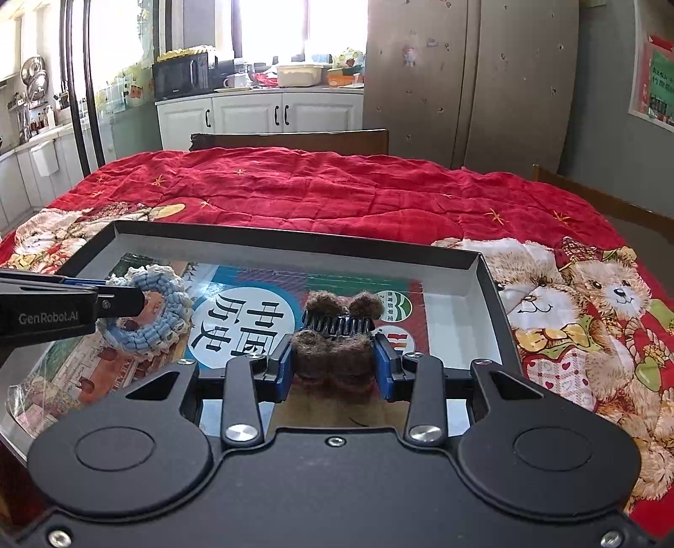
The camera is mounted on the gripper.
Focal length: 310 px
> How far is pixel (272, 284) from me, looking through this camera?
0.224 meters.
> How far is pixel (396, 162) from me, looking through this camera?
0.458 meters.
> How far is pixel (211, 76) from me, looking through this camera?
1.540 meters.
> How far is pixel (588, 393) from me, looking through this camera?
0.139 meters.
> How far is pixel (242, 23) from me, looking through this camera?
1.658 meters.
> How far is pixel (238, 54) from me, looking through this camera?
1.779 meters.
